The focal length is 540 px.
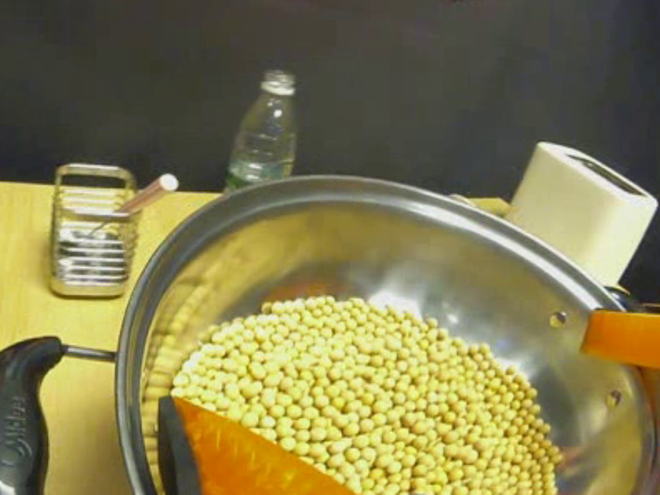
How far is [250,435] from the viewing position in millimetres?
137

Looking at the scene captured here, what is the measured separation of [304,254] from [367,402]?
0.298 ft

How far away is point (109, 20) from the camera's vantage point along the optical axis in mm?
591

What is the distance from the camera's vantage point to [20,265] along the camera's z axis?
44.2 centimetres

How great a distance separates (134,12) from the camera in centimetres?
60.0

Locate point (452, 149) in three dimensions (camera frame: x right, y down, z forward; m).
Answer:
(0.248, -0.194, 1.011)

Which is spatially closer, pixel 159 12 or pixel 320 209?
pixel 320 209

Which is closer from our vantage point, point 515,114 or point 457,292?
point 457,292

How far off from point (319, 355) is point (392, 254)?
8.3 cm

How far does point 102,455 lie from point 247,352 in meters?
0.152

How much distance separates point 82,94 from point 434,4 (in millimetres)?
596

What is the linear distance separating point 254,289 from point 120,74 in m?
0.538

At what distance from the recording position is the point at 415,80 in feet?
2.874

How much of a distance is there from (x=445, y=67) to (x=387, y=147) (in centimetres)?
19.1

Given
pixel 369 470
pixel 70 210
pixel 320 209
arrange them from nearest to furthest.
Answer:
pixel 369 470, pixel 320 209, pixel 70 210

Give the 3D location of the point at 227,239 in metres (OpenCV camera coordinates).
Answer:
(-0.043, -0.004, 0.223)

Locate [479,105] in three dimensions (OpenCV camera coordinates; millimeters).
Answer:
(307, -276, 980)

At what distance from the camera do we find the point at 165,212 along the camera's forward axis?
617mm

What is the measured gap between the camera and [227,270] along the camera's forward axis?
235 millimetres

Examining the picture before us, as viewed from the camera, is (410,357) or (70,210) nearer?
(410,357)

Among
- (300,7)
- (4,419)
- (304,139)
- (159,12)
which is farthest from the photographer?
(304,139)

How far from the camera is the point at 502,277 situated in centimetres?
32.0

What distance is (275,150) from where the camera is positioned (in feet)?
1.681
